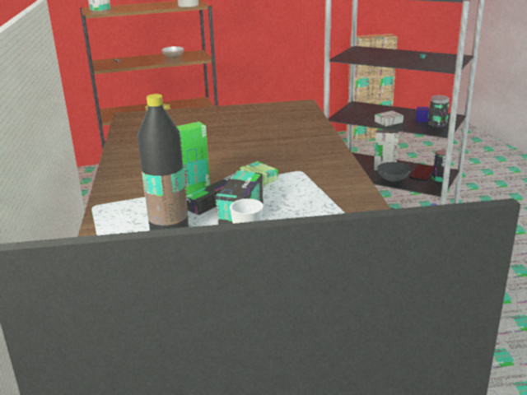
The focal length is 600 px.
Operator: Of the two, the box at <237, 192> and the surface at <377, 157>, which is closest to the camera? Reply in plain English.
Robot: The box at <237, 192> is the nearer one.
Operator: What's farther from the viewpoint: the surface at <111, 346> or the surface at <237, 205>? Reply in plain English.
Robot: The surface at <237, 205>, I'd say.
Operator: What's the depth to the surface at <430, 53> in feet? No need to be exact. Reply in plain English.
Robot: The camera is 8 ft from the surface at <430, 53>.
Operator: Identify whichever of the bottle at <162, 168> and the surface at <2, 318> lies farther from the camera. Reply in plain English.
Robot: Probably the bottle at <162, 168>.
Operator: Need depth of the surface at <513, 81> from the camera. In feet, please. No need to be exact. Reply in plain English.
Robot: That's 13 ft.
Operator: Depth to the surface at <48, 253>, please. In feet, please. No need to be exact. Reply in plain English.
Robot: It's about 3 ft away.
Operator: Distance between the surface at <513, 81> and the box at <237, 192> please
In feet, please. No need to be exact. Reply in plain English.
Robot: They're about 11 ft apart.
